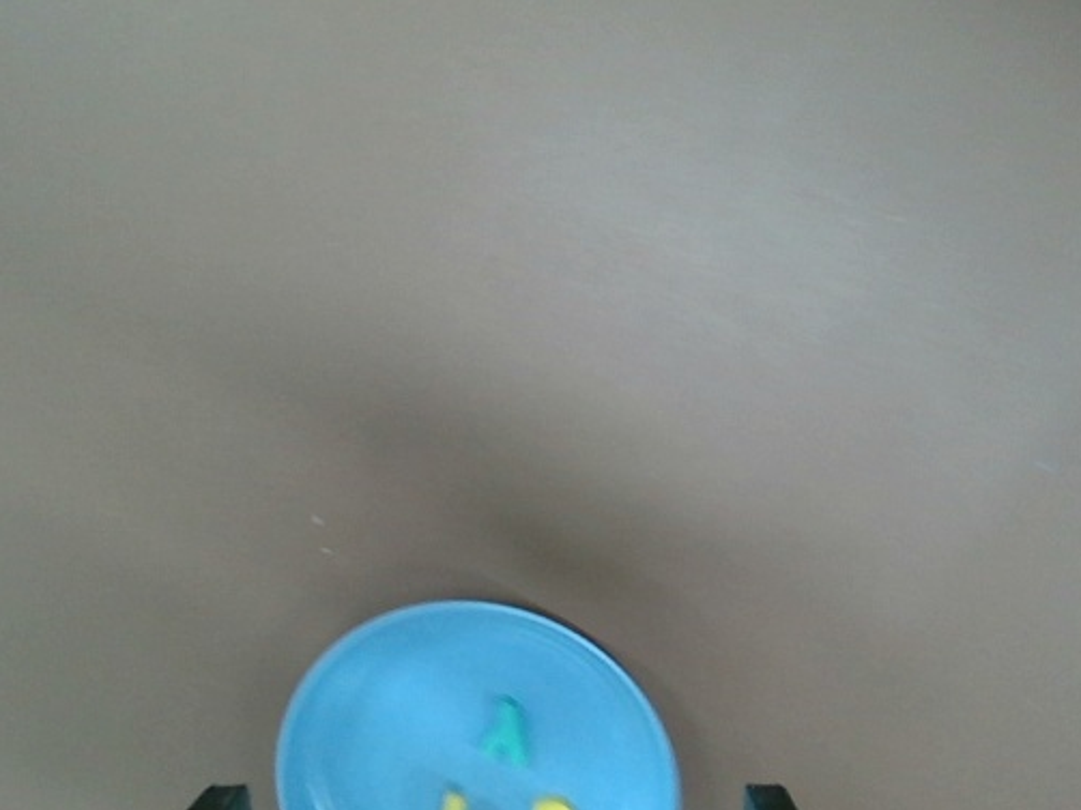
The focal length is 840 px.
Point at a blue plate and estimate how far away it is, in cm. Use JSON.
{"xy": [482, 778], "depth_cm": 42.9}
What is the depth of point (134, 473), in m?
0.42
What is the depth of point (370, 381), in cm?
40.2
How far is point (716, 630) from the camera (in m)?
0.41
